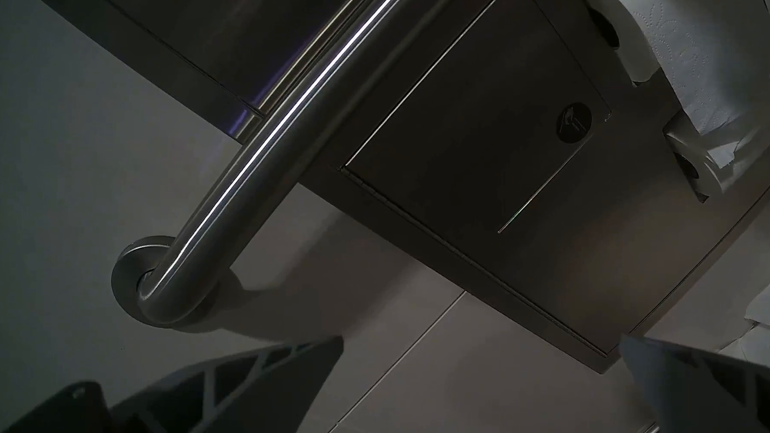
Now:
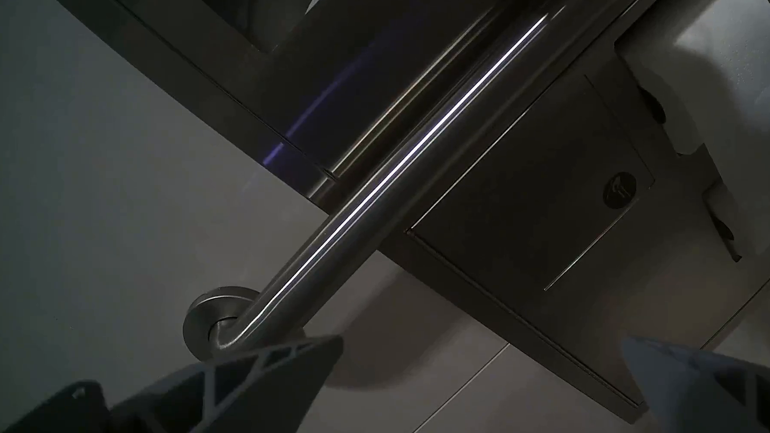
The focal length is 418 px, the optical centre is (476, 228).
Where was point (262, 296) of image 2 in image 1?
[177, 240]
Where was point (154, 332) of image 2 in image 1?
[85, 290]
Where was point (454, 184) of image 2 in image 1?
[389, 115]
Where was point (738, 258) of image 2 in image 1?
[704, 198]
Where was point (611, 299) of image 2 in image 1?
[570, 242]
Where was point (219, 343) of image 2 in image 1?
[141, 294]
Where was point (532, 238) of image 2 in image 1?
[481, 175]
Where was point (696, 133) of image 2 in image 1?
[650, 55]
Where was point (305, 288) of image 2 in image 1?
[222, 226]
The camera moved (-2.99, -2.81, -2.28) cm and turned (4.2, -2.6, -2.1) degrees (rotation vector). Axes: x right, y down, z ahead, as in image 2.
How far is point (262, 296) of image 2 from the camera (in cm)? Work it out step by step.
In image 1: (177, 240)
Lens distortion: too large to triangulate
Depth ~ 27.4 cm
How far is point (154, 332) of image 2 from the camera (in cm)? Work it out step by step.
In image 1: (85, 290)
Lens distortion: too large to triangulate
Depth ~ 31.2 cm
